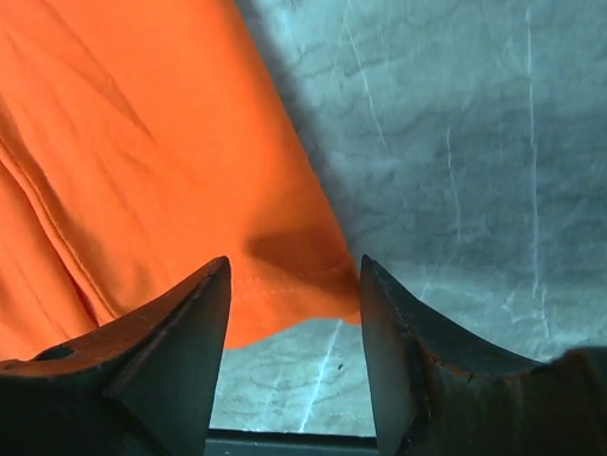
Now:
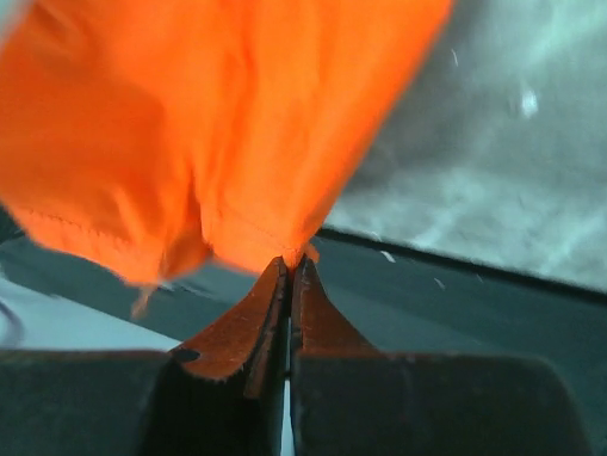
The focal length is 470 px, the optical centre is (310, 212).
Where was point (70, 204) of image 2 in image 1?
out of view
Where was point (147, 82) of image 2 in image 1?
out of view
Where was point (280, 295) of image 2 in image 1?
on the gripper
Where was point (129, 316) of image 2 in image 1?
out of view
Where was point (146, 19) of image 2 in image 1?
out of view
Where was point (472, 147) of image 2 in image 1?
hidden
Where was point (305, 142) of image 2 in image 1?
hidden
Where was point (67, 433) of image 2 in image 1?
on the gripper
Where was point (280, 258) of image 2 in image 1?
moved
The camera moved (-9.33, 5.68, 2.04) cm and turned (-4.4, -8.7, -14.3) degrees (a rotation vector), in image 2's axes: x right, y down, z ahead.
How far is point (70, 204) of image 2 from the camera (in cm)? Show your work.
Match in image 1: out of view, so can't triangulate
Depth by eye ~ 20.0 cm
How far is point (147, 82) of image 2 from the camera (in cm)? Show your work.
Match in image 1: out of view, so can't triangulate
Depth by eye ~ 21.4 cm
